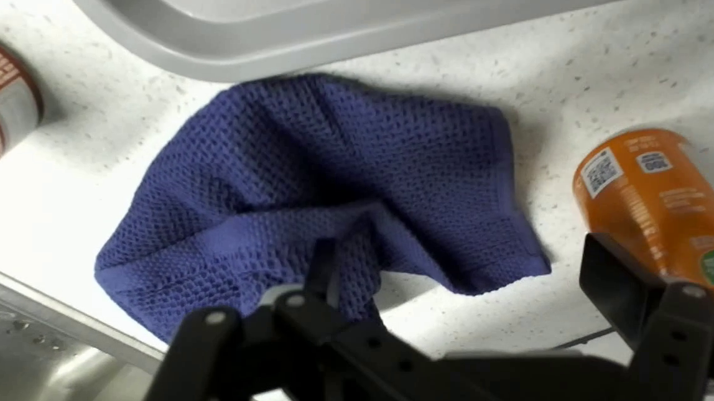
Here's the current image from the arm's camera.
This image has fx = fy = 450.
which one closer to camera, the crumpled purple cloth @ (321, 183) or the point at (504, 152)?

The nearer one is the point at (504, 152).

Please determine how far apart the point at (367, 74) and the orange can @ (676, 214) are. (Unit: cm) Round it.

About 14cm, straight-line.

